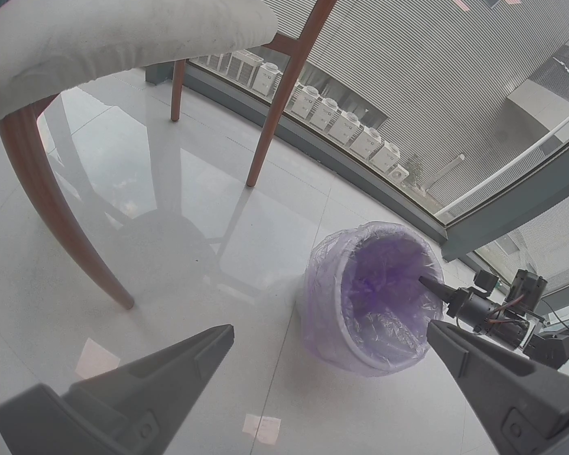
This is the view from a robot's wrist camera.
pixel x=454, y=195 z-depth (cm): 70.9
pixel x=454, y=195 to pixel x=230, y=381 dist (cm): 100.7
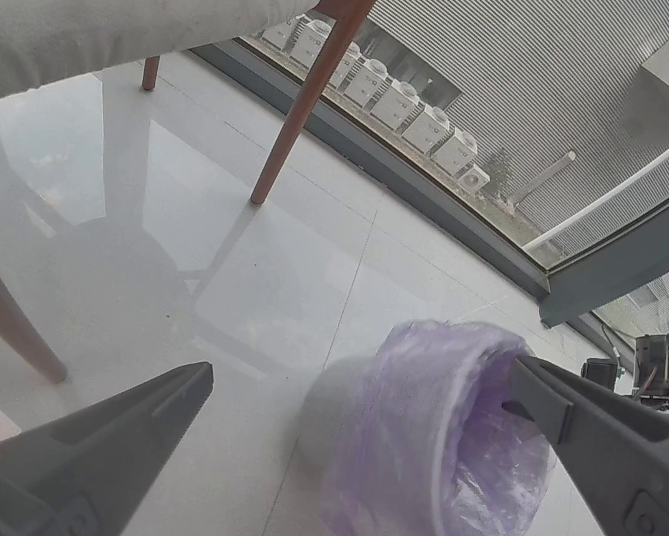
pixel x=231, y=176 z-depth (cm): 58.2
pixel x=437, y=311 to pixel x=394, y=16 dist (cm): 63.6
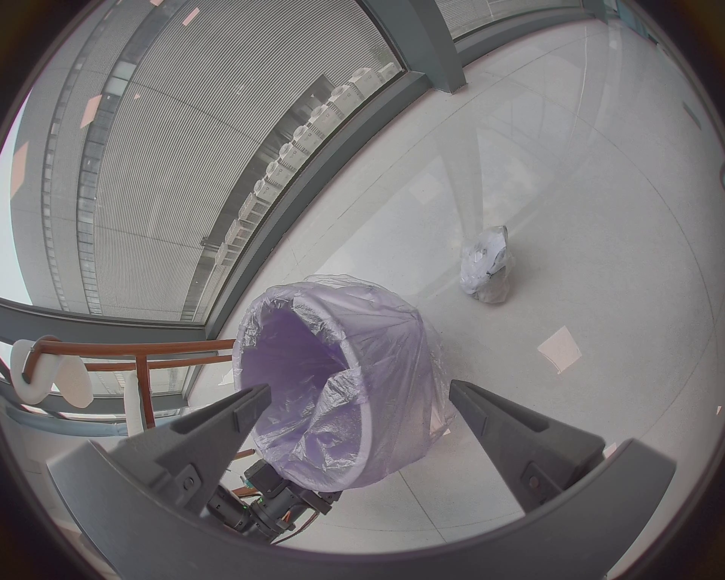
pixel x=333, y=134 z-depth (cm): 46.9
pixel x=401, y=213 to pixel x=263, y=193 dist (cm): 43.9
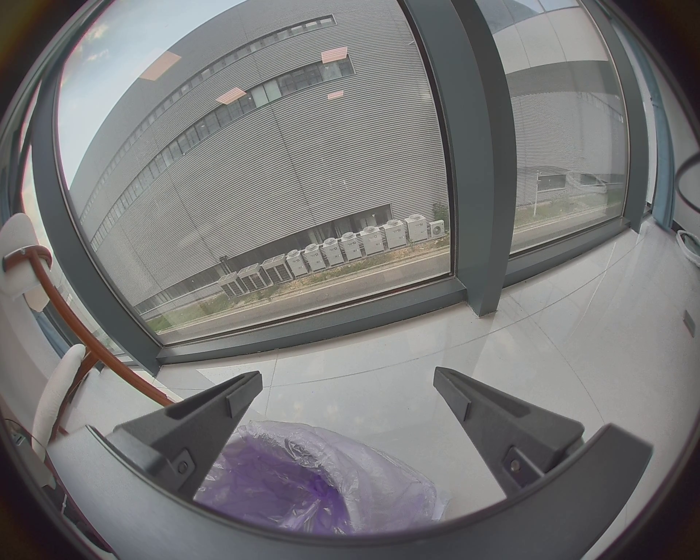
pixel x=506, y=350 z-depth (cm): 36.6
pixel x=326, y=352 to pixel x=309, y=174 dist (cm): 47.8
